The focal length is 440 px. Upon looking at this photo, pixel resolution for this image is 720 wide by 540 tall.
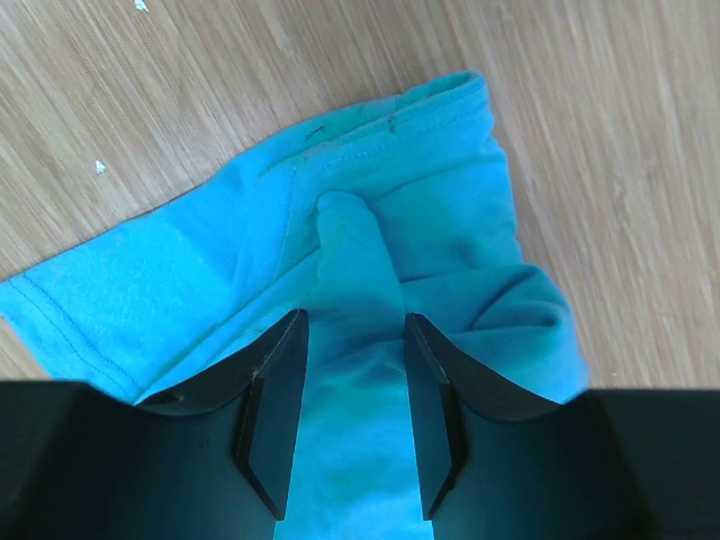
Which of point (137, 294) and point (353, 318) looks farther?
point (137, 294)

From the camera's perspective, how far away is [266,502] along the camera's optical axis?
0.293 feet

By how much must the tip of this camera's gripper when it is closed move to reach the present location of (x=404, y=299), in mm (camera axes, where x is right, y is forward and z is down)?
(18, 11, -7)

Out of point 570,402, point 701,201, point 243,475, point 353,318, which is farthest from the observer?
point 701,201

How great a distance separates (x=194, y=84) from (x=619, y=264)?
0.198m

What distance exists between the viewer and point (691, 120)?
18.5 centimetres

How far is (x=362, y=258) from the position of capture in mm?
152

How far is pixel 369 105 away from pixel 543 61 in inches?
2.83

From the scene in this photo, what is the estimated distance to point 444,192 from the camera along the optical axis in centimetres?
16.2

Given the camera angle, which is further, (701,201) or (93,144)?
(701,201)

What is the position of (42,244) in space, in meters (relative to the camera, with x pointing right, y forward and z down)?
(-0.128, 0.175, -0.010)

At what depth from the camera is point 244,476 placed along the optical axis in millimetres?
73

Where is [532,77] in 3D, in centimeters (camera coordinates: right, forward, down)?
(6.8, 17.3, -7.6)

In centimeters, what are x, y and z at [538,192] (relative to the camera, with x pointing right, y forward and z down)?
(7.6, 18.8, -3.3)

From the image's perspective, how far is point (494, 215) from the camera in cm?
17.1

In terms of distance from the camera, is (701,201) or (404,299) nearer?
(404,299)

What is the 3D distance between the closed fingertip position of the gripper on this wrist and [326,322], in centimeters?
1.0

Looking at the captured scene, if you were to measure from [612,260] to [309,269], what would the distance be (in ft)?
0.455

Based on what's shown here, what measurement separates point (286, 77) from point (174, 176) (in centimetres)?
5.8

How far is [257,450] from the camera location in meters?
0.080

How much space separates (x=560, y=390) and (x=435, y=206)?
7.5 centimetres

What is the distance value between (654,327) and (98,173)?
25.9 centimetres

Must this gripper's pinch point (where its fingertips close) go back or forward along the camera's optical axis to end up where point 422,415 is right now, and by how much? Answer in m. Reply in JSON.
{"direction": "back", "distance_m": 0.042}

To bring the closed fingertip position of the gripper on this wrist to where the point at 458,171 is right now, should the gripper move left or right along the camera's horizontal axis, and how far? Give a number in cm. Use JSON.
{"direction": "right", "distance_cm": 3.8}

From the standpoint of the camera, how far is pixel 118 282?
0.591ft

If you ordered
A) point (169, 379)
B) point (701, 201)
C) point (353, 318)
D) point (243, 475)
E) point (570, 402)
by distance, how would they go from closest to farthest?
point (570, 402) < point (243, 475) < point (353, 318) < point (169, 379) < point (701, 201)

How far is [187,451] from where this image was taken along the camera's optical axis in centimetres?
5.2
